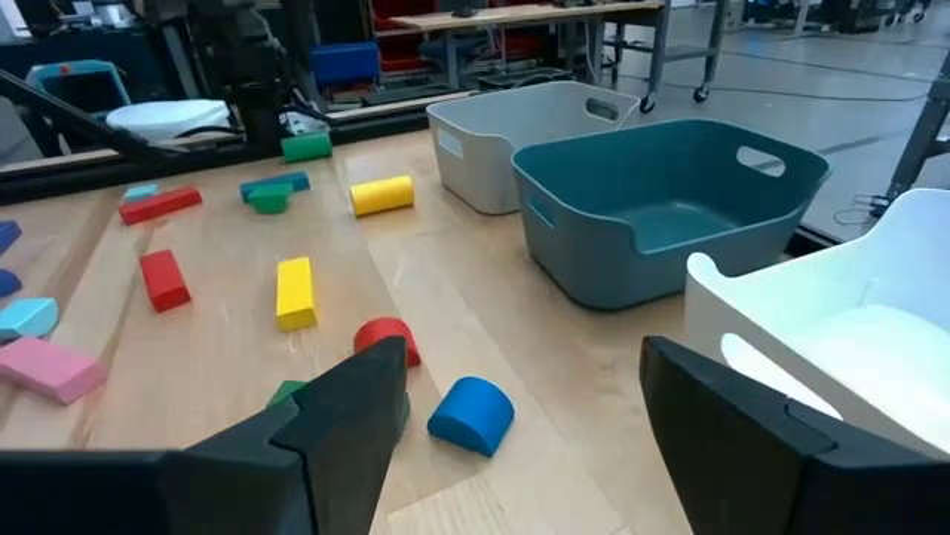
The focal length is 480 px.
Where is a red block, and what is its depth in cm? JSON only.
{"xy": [175, 199], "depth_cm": 51.0}
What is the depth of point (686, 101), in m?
3.80
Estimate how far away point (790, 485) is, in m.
0.06
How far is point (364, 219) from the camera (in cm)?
47.3
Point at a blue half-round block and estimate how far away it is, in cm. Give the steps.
Location: (469, 421)
Edge pixels: (456, 445), (490, 384)
Span in pixels = √((490 - 456)² + (445 - 384)²) = 70 px
Physical span ≈ 3.5 cm
Distance = focal length · physical span / span in pixels = 480 · 3.5 / 70 = 24.0 cm
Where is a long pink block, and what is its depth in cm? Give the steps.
Location: (45, 366)
Edge pixels: (40, 394), (58, 347)
Span in pixels = √((58 - 40)² + (394 - 347)²) = 50 px
Physical span ≈ 3.1 cm
Distance = focal length · physical span / span in pixels = 480 · 3.1 / 50 = 29.8 cm
